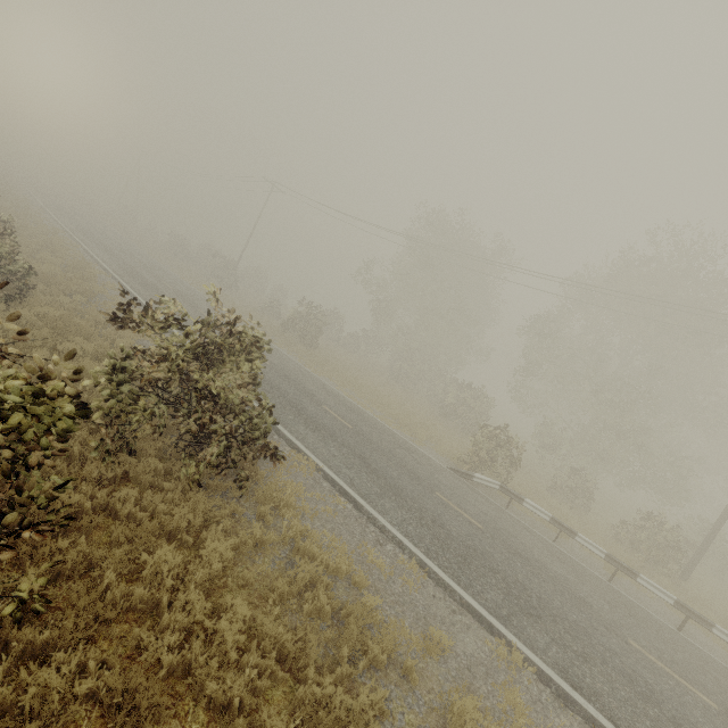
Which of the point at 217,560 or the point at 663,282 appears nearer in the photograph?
the point at 217,560

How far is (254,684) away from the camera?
4.51m

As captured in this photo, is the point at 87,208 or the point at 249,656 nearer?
the point at 249,656

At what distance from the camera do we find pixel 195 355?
727 centimetres

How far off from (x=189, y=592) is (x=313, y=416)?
28.7ft

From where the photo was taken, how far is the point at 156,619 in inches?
191

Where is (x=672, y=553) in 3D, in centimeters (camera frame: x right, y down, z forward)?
(1345, 825, 1585)

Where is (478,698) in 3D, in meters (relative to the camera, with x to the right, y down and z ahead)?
(1.75, 5.12, 5.56)

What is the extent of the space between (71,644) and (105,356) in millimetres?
8402

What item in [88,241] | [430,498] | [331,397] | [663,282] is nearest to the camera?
[430,498]

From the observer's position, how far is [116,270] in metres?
22.2

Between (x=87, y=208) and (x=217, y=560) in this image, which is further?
(x=87, y=208)

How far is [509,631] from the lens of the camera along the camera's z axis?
7.41 meters

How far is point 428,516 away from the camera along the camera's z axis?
34.0 ft

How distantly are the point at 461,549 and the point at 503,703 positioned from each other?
3647 mm

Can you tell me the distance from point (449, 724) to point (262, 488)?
5.30 metres

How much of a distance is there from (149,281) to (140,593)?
902 inches

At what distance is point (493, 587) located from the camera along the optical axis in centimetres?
856

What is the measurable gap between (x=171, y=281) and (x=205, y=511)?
25.0 meters

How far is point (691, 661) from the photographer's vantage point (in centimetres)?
957

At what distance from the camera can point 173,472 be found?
739 centimetres

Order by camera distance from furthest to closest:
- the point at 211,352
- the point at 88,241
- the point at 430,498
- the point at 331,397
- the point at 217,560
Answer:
1. the point at 88,241
2. the point at 331,397
3. the point at 430,498
4. the point at 211,352
5. the point at 217,560

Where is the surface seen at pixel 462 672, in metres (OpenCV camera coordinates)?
(1.65, 5.19, 6.11)
